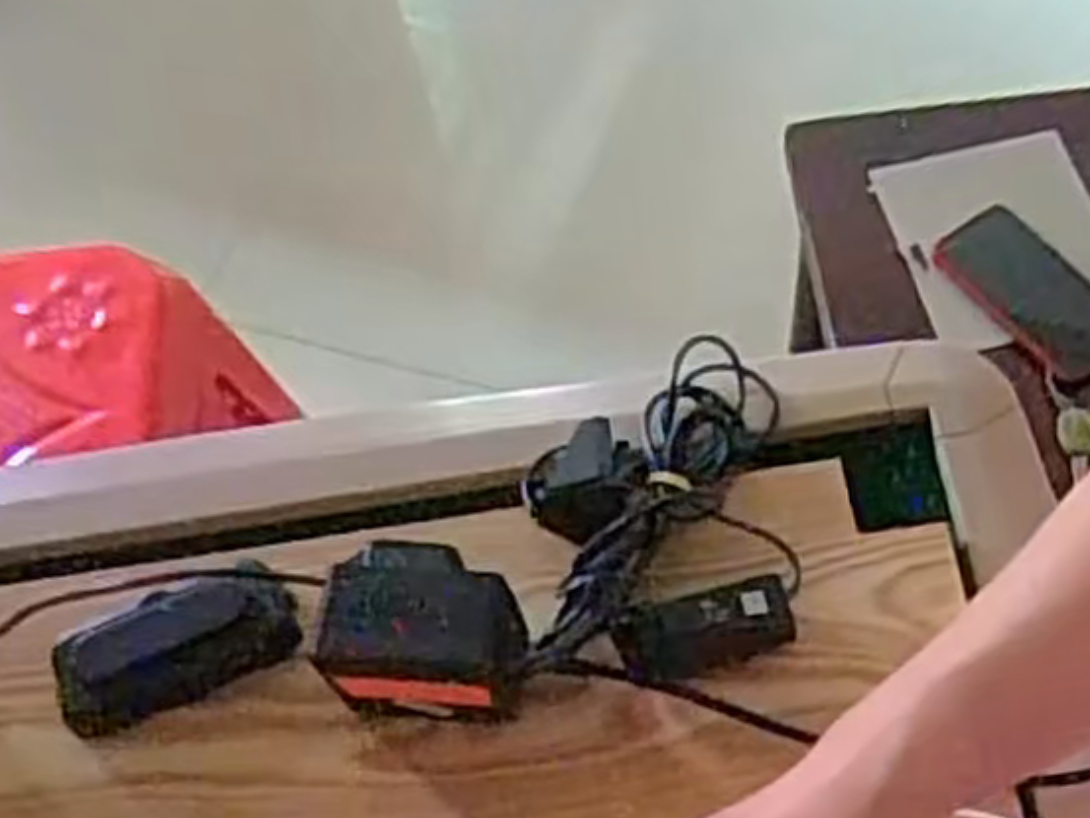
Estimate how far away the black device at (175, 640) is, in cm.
65.0
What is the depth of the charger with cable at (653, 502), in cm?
65.7
